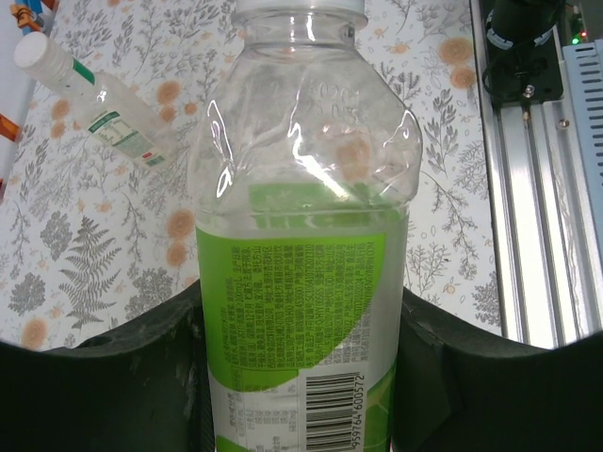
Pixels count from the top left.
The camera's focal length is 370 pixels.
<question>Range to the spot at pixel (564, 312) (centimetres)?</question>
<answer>34.8</answer>
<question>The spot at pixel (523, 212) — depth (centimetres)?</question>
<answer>38.2</answer>
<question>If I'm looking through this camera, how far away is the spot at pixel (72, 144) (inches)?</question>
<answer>22.8</answer>
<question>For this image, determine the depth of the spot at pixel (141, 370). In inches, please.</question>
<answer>2.6</answer>
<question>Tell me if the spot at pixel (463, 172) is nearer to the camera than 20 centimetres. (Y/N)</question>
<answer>N</answer>
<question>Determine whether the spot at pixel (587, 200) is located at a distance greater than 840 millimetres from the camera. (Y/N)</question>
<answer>N</answer>
